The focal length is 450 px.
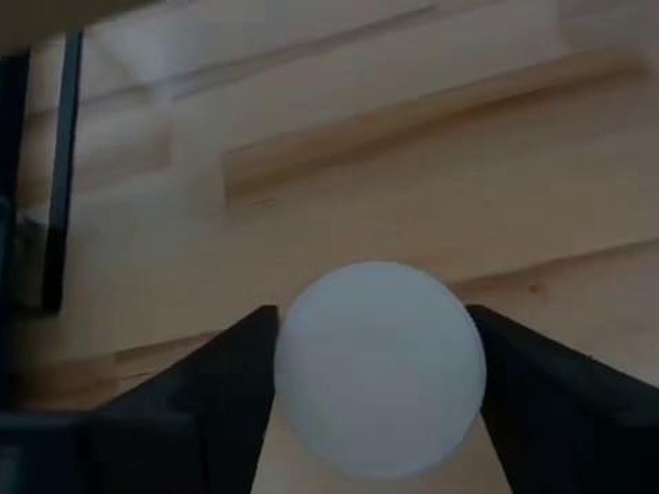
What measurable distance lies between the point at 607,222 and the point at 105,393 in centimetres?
23.5

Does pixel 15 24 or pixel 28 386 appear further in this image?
pixel 28 386

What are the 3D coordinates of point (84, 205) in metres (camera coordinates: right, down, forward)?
(-0.136, -0.023, 0.246)

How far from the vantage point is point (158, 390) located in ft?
0.209

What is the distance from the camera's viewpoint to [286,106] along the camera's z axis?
23.6 centimetres

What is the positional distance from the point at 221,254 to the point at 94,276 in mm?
72

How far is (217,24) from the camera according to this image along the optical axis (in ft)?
0.877

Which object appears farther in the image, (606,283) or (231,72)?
(231,72)

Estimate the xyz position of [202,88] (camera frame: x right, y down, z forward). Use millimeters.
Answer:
(-72, -90, 254)

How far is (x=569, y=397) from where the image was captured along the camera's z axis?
0.064 m

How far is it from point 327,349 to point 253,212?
0.452 feet

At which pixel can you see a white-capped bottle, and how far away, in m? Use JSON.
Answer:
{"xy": [379, 368], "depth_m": 0.090}

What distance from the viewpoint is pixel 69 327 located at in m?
0.224

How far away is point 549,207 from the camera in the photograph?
18.7 cm

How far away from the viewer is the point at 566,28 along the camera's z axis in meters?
0.212

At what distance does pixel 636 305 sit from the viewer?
0.551ft

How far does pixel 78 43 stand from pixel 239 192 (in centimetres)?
17.1

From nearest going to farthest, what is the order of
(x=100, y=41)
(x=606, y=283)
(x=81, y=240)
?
(x=606, y=283)
(x=81, y=240)
(x=100, y=41)
